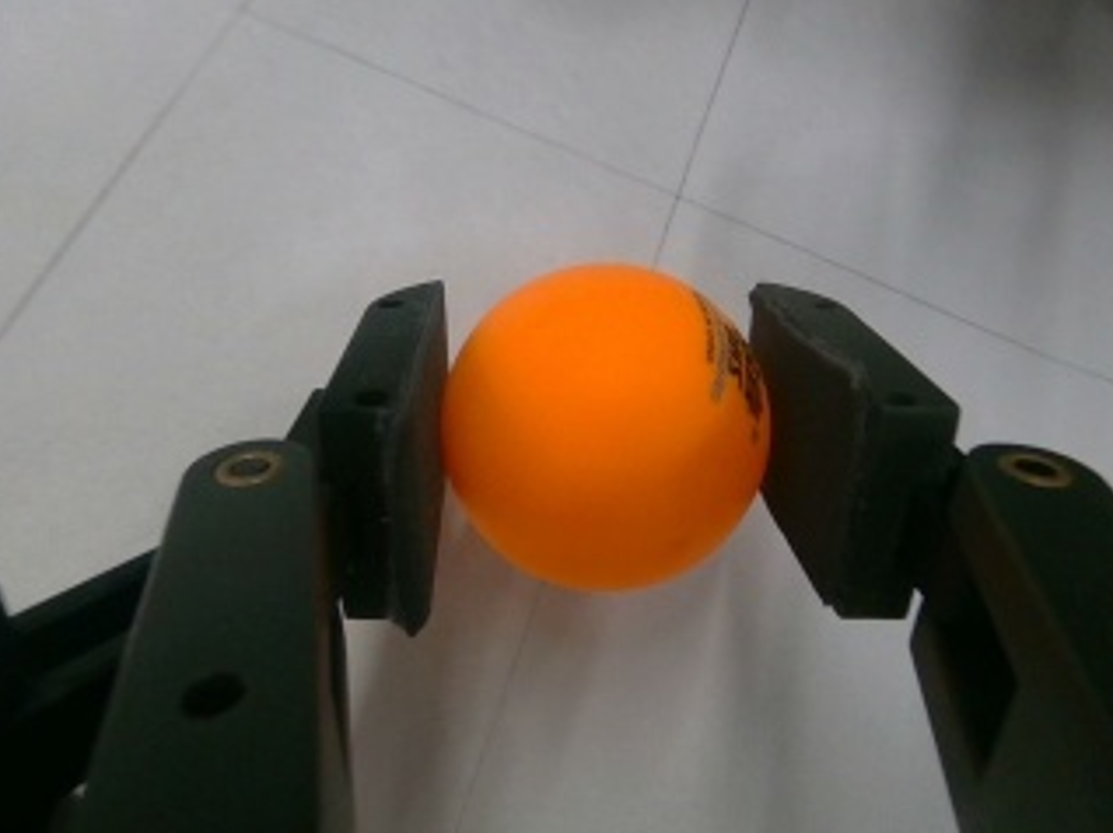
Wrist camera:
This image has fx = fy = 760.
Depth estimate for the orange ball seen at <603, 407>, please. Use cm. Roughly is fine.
It's about 7 cm away.
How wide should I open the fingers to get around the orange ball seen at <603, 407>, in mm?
I'd estimate 35 mm.
